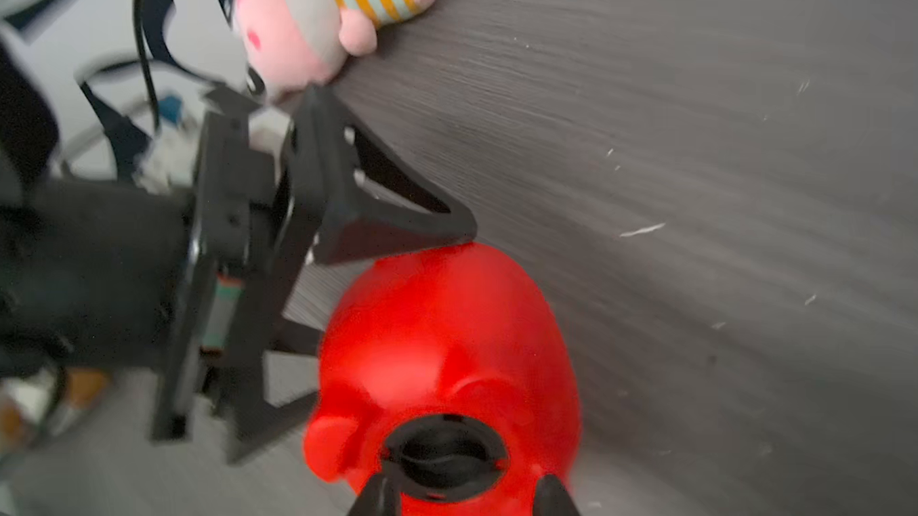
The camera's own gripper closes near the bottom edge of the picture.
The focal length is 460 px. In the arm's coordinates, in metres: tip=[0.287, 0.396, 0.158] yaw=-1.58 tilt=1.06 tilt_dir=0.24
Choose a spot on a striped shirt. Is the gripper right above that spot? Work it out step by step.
Striped shirt: at (337, 2)
Where the gripper would land: (609, 514)
Gap right in the picture ~ -0.164 m
Gap up in the picture ~ 0.339 m
Picture right, in the arm's axes = (cos(yaw), sin(yaw)) = (cos(-1.58), sin(-1.58)) = (-0.009, -1.000)
Picture up, in the arm's axes = (-sin(yaw), cos(yaw)) = (1.000, -0.009)
Move = gap right * picture right + gap up * picture up = -0.164 * (-0.009, -1.000) + 0.339 * (1.000, -0.009) = (0.340, 0.161) m
New position = tip + move = (0.287, 0.396) + (0.340, 0.161) = (0.627, 0.557) m
Length of the move = sqrt(0.340**2 + 0.161**2) = 0.376 m
Lined up (within 0.02 m)? 0.376 >= 0.02, so no
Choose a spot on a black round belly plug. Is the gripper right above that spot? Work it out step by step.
Black round belly plug: at (445, 452)
Where the gripper would land: (609, 514)
Gap right in the picture ~ -0.031 m
Gap up in the picture ~ 0.013 m
Picture right, in the arm's axes = (cos(yaw), sin(yaw)) = (cos(-1.58), sin(-1.58)) = (-0.009, -1.000)
Picture up, in the arm's axes = (-sin(yaw), cos(yaw)) = (1.000, -0.009)
Move = gap right * picture right + gap up * picture up = -0.031 * (-0.009, -1.000) + 0.013 * (1.000, -0.009) = (0.013, 0.031) m
New position = tip + move = (0.287, 0.396) + (0.013, 0.031) = (0.300, 0.427) m
Length of the move = sqrt(0.013**2 + 0.031**2) = 0.034 m
Lined up (within 0.02 m)? 0.034 >= 0.02, so no
